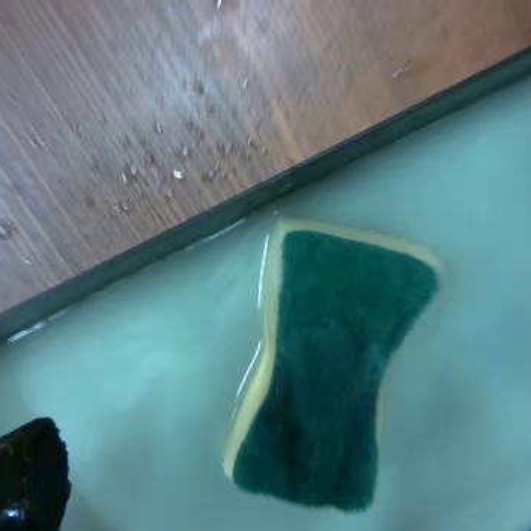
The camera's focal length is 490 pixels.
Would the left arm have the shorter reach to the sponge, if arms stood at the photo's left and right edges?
no
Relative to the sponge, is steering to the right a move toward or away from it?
toward
